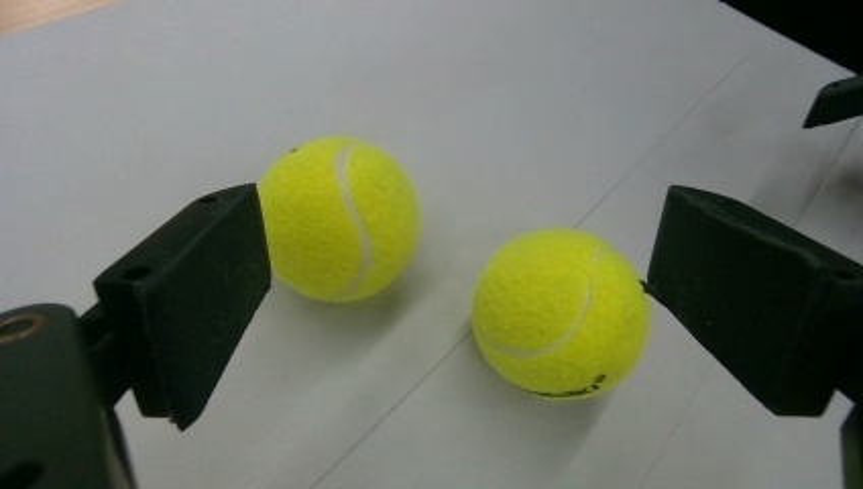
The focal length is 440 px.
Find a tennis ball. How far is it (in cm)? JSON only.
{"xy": [340, 208], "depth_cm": 15.2}
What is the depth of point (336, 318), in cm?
19.3
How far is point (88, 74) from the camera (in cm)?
24.0
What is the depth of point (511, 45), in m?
0.318
